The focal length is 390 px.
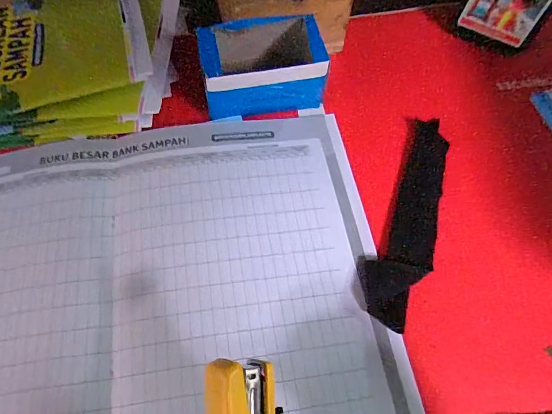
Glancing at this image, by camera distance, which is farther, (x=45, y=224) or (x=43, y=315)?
(x=45, y=224)

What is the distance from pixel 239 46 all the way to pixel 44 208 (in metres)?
0.241

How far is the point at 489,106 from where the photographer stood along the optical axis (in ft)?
1.423

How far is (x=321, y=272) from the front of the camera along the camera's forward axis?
1.057 feet

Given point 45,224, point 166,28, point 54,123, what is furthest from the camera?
point 166,28

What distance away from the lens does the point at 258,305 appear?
0.992 ft

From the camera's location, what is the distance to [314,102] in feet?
1.318

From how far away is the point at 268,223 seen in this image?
13.25 inches

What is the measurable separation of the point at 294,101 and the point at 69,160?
228 mm

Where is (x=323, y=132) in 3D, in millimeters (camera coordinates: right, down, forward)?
(47, -74, 390)

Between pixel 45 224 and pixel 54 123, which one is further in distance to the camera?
pixel 54 123

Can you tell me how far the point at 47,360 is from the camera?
0.906ft

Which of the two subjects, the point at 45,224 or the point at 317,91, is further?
the point at 317,91

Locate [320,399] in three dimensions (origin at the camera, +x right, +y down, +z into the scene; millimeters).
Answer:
(31, 137, 277)

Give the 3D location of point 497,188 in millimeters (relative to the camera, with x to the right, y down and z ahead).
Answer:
(218, -18, 401)

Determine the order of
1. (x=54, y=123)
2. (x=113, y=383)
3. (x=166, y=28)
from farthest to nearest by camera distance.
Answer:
(x=166, y=28)
(x=54, y=123)
(x=113, y=383)

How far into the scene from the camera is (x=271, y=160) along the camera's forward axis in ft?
1.212

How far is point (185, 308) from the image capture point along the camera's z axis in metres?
0.294

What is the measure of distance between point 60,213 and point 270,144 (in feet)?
0.667

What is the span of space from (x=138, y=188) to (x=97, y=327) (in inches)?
4.87

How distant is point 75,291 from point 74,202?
84mm

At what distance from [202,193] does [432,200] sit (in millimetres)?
205

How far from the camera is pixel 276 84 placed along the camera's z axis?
0.373 m
